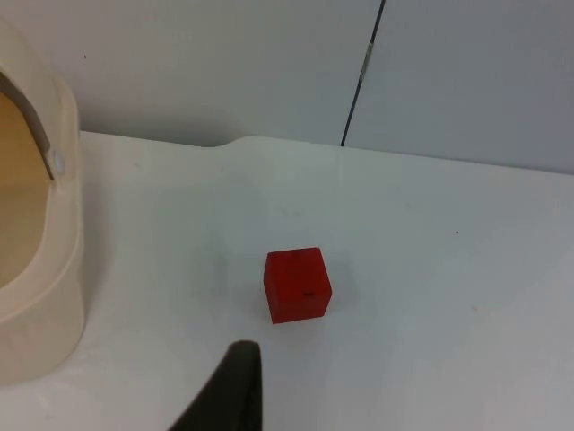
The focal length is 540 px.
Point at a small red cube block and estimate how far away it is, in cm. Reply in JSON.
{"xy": [296, 278], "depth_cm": 48.2}
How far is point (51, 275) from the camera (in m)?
0.360
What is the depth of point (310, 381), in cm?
47.8
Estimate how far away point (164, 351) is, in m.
0.480
